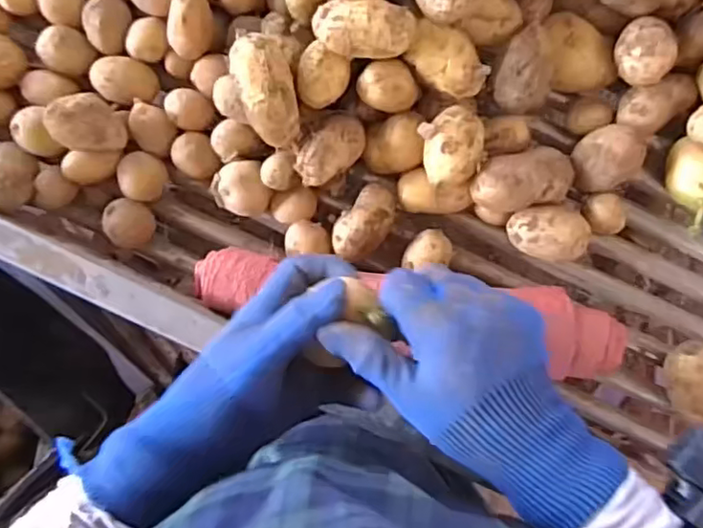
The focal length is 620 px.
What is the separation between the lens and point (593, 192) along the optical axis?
1.506 feet

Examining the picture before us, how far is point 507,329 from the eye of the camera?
0.321m

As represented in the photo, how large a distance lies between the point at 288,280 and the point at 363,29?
167mm

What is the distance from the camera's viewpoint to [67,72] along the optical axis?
0.480m

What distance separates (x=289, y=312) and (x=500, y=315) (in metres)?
0.114

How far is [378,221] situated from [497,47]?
153mm

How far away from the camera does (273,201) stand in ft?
1.571

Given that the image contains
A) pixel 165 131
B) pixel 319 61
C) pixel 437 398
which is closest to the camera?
pixel 437 398

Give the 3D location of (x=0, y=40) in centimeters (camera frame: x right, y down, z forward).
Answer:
(-25.9, -16.5, 47.4)

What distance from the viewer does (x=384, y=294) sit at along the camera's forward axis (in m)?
0.336

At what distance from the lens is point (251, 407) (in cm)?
33.1

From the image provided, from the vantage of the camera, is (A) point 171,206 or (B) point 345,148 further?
(A) point 171,206

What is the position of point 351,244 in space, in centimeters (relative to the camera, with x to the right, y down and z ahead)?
(0.0, -1.4, 45.3)

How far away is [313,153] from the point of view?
0.432 meters

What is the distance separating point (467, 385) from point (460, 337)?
25 millimetres

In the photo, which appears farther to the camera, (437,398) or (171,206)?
(171,206)

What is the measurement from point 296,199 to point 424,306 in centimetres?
18.6

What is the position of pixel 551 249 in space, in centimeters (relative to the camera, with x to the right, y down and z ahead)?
(14.9, -1.1, 45.5)

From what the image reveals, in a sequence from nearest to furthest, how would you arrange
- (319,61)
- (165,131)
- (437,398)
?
(437,398) < (319,61) < (165,131)

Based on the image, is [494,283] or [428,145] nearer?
[428,145]

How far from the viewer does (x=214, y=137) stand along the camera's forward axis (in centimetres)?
46.4

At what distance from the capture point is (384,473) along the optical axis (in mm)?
327

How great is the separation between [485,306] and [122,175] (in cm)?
29.5
